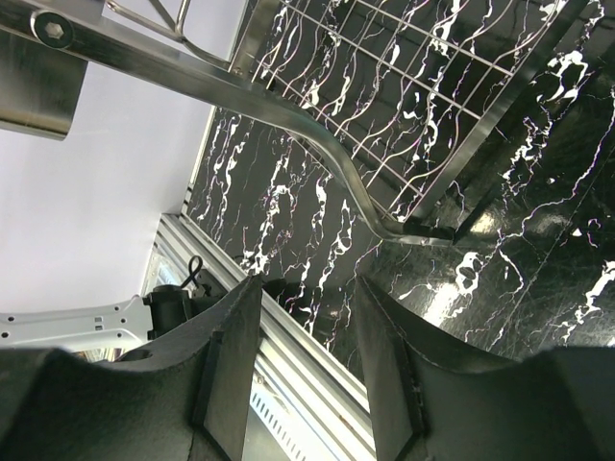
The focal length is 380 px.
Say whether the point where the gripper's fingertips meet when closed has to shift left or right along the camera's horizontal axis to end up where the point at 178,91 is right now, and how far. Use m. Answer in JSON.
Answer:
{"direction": "left", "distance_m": 0.042}

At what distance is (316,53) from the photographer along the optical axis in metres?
0.524

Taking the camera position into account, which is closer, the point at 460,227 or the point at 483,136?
the point at 483,136

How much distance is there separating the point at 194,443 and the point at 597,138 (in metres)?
0.364

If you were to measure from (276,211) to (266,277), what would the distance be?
101 mm

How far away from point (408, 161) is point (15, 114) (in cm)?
36.3

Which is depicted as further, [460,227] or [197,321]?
[460,227]

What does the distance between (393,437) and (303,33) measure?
0.572 metres

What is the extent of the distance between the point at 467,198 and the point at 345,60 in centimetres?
24.9

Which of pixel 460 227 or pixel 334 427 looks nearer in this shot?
pixel 460 227

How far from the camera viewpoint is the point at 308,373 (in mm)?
508

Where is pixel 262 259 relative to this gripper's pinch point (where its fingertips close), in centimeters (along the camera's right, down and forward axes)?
(-7.3, 2.0, 43.4)

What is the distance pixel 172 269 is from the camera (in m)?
0.779

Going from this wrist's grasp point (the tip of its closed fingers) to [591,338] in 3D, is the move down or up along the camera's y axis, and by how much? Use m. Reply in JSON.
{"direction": "down", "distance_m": 0.064}

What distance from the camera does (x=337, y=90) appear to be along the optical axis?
494 mm

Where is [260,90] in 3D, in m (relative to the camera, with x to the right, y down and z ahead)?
(-0.020, -0.058, 0.151)

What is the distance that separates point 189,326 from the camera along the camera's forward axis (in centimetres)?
9.4

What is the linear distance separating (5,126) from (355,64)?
0.424 metres

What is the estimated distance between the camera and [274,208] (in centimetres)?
57.0

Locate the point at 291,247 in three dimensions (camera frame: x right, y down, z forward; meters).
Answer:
(-0.028, 0.018, 0.542)

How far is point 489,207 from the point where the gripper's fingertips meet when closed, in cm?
27.4

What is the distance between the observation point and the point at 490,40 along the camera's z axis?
0.363 m

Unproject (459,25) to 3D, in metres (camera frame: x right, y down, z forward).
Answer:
(0.154, -0.216, 0.385)

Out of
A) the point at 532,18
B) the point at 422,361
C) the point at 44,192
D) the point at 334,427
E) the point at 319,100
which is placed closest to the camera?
the point at 422,361

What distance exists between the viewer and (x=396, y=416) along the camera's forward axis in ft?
0.266

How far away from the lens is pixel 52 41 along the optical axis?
98mm

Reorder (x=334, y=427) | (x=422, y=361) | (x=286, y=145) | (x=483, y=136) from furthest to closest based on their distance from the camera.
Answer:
1. (x=286, y=145)
2. (x=334, y=427)
3. (x=483, y=136)
4. (x=422, y=361)
